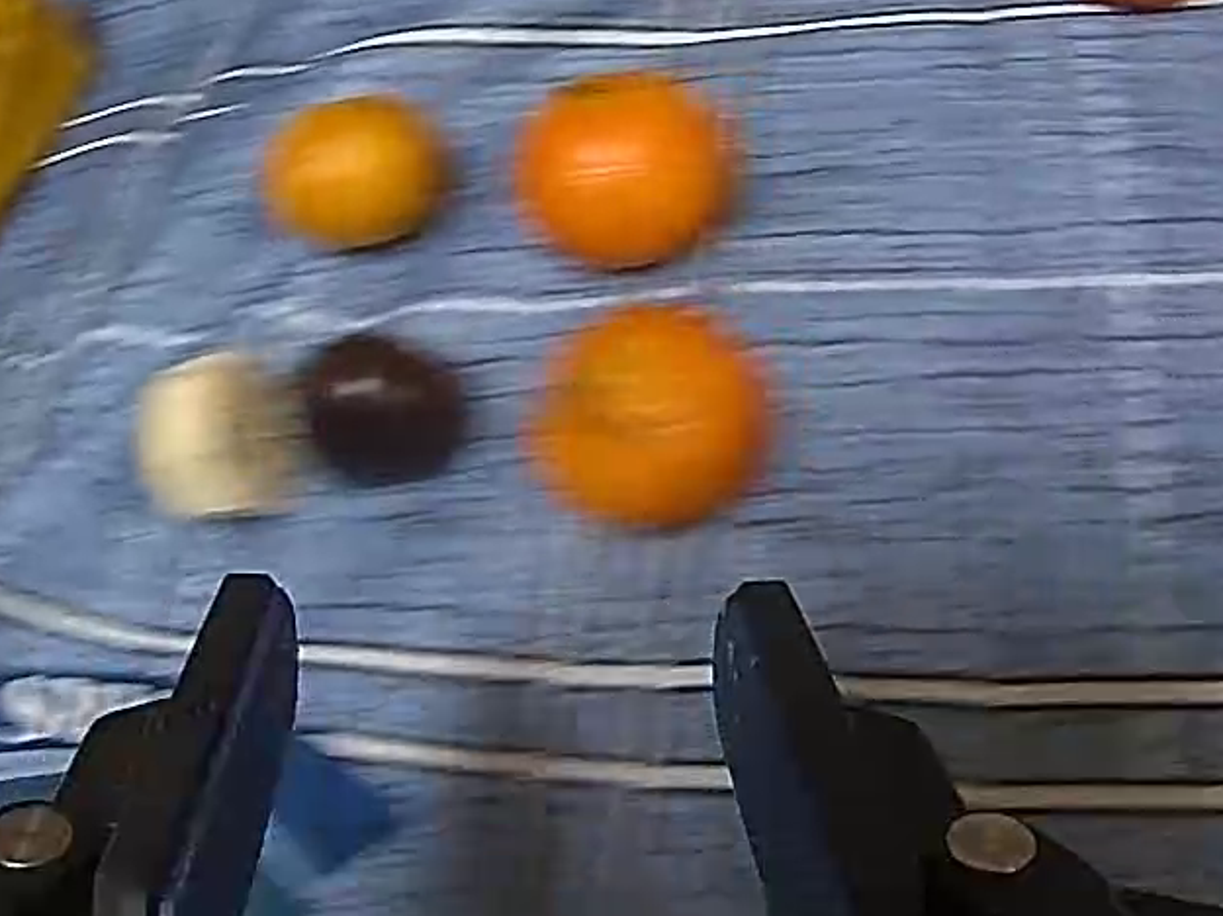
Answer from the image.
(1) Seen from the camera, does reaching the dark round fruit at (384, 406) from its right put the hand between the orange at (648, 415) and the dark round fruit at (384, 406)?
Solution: yes
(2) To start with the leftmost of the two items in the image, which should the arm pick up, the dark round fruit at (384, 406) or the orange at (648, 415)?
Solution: the dark round fruit
